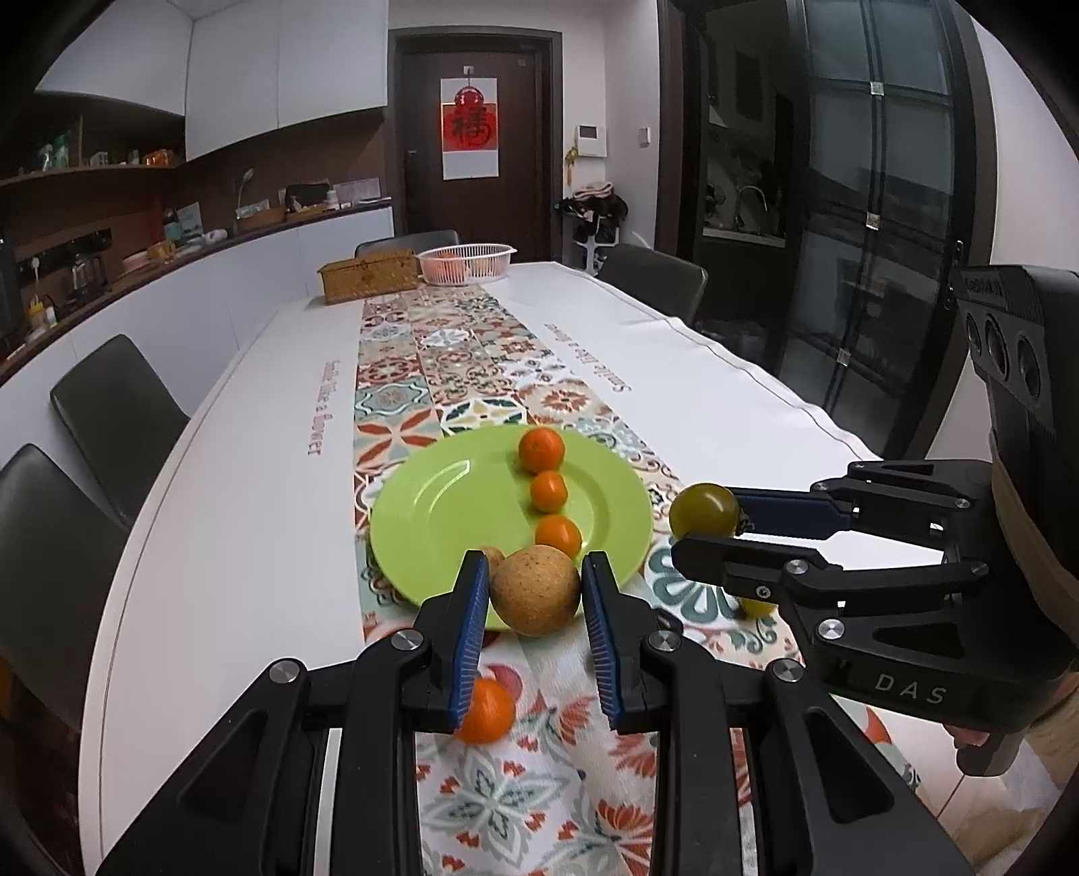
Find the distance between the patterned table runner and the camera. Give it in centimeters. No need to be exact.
16 cm or so.
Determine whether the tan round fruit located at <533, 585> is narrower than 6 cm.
Yes
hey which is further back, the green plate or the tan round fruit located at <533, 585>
The green plate, by depth.
